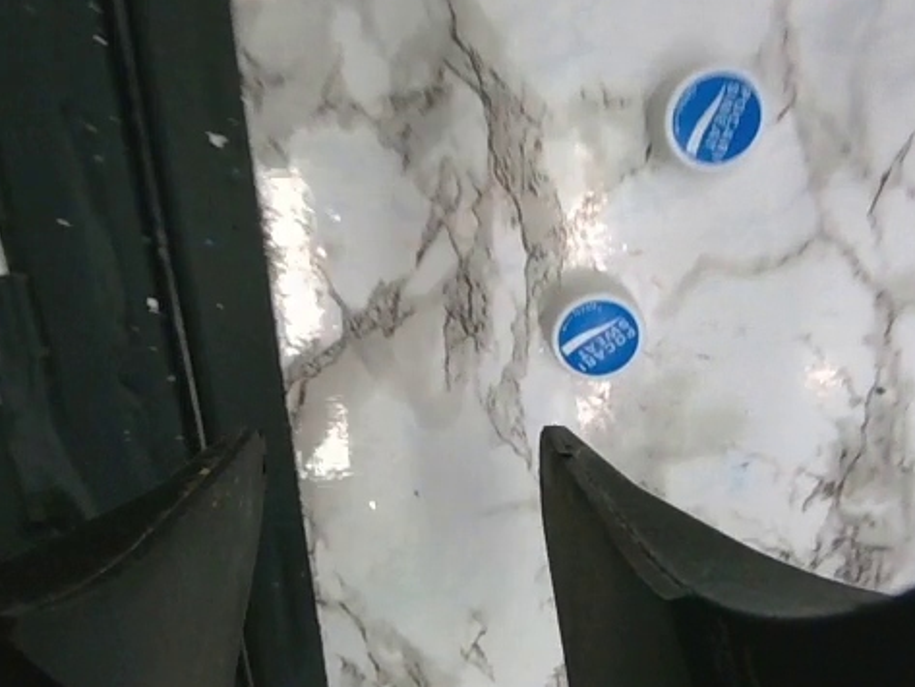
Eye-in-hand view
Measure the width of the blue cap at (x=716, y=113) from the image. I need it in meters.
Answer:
0.025
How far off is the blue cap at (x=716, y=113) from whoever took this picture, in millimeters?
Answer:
208
